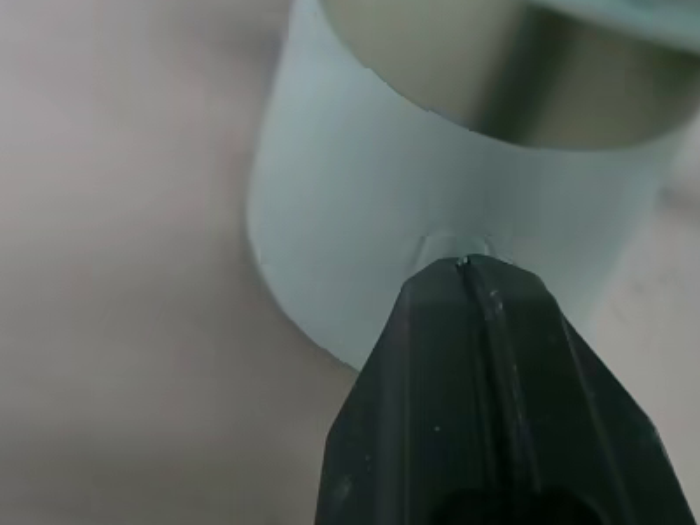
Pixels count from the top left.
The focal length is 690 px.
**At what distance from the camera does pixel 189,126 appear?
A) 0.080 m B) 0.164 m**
B

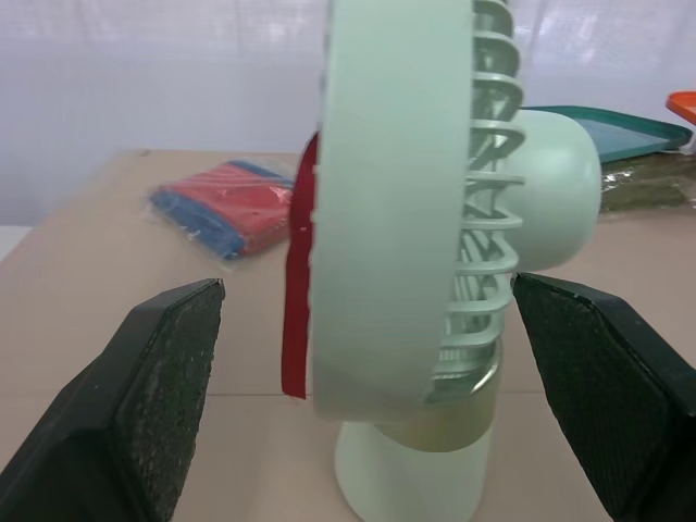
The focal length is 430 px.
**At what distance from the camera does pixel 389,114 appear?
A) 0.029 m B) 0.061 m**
B

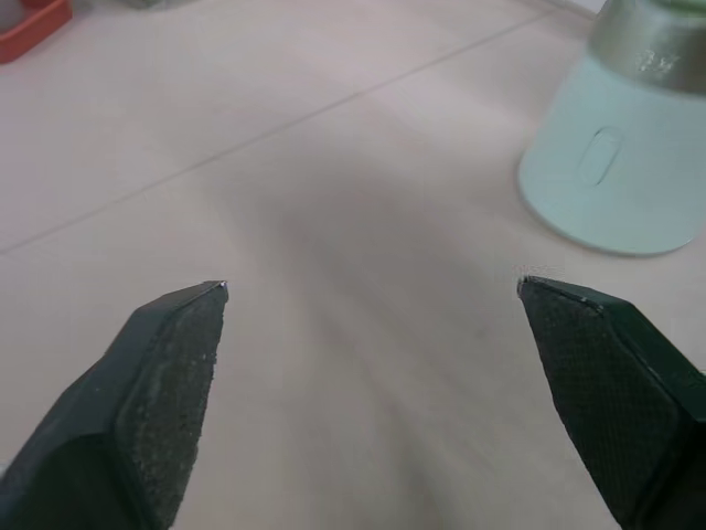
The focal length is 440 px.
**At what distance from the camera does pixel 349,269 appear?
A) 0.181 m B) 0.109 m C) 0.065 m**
A

